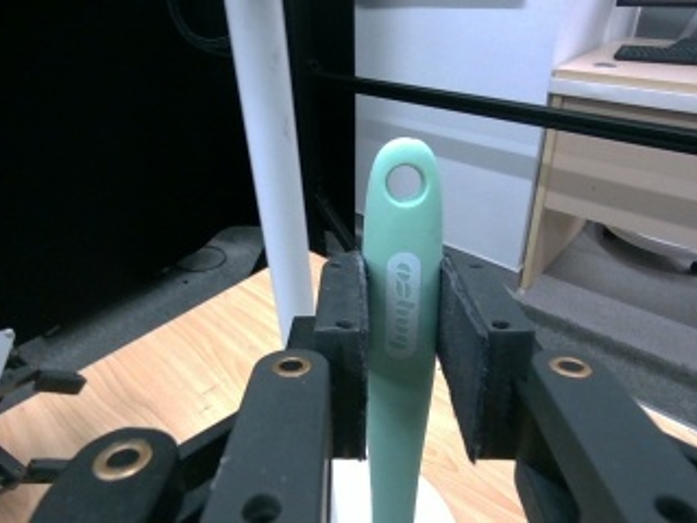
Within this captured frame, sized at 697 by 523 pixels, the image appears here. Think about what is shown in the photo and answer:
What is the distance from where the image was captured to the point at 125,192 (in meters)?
1.49

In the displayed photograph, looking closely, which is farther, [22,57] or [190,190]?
[190,190]

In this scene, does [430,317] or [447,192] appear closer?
[430,317]

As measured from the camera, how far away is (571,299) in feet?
5.35

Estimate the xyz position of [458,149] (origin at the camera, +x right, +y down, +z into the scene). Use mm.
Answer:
(371, -378, 1584)

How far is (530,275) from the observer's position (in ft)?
5.44

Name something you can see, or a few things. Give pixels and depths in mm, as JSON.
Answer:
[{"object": "mint-green spatula handle", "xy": [401, 327], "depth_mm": 109}]

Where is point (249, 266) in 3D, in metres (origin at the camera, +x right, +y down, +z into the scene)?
(-0.389, 0.021, 1.882)

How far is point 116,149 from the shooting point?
55.92 inches

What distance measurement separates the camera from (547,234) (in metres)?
1.66

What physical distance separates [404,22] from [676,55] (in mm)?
795

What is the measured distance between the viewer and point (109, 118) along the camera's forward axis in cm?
137.2

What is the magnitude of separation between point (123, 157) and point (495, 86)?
114.8 cm

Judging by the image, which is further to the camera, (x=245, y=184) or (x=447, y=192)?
(x=245, y=184)

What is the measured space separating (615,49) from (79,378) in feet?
5.43

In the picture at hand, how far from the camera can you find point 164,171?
1.57m

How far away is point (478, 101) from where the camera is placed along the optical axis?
113.9 cm

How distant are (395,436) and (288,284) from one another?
10.1cm
